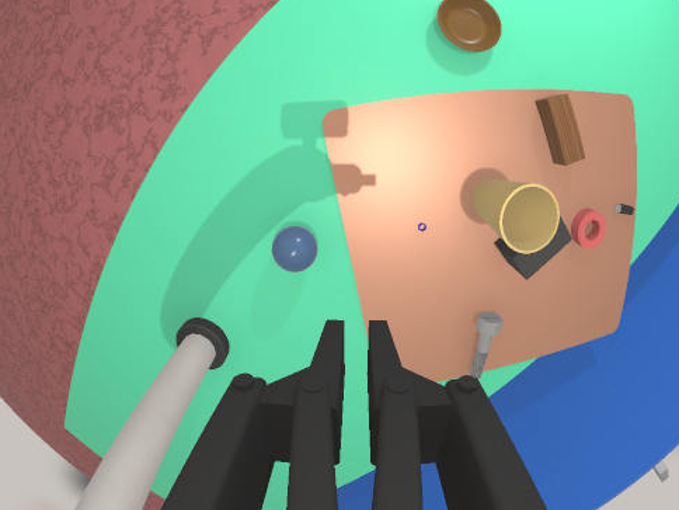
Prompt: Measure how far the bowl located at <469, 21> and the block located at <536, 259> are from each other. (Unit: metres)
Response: 0.311 meters

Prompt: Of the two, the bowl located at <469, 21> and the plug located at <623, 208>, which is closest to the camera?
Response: the bowl

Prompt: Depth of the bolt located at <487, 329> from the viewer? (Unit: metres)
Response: 0.408 meters

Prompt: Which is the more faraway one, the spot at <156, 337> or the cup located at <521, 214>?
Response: the spot at <156, 337>

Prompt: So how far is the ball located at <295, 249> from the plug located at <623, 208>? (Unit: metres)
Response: 0.496 meters

